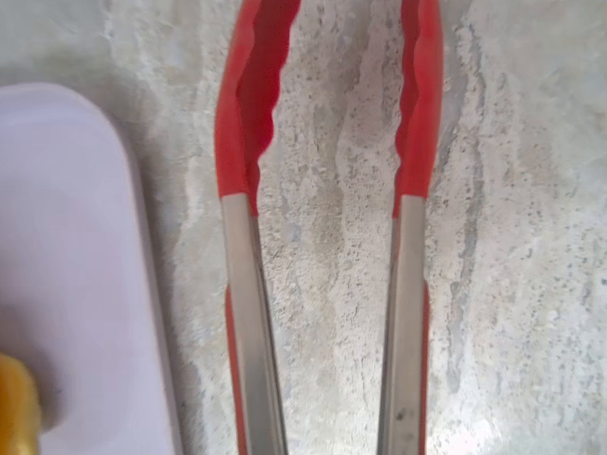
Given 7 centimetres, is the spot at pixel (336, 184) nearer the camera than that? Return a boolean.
false
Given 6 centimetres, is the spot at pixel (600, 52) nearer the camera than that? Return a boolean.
false
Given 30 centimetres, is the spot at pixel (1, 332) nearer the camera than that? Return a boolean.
true
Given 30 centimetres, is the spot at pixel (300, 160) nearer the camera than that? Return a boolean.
true
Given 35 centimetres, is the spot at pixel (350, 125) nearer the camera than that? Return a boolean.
true
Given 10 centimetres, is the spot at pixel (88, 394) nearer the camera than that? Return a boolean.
false
